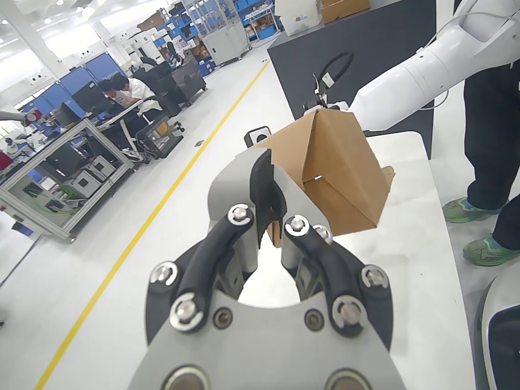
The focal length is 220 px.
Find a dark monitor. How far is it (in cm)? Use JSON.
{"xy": [92, 100], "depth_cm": 259.1}
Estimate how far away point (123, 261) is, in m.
1.738
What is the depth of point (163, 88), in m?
3.947
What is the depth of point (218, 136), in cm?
271.2
